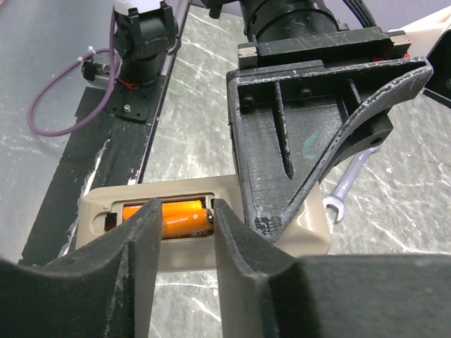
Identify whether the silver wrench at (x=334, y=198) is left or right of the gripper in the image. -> The silver wrench at (x=334, y=198)? right.
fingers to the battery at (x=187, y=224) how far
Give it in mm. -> Looks like 10 millimeters.
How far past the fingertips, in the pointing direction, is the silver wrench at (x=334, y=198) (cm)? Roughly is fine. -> 21 centimeters more.
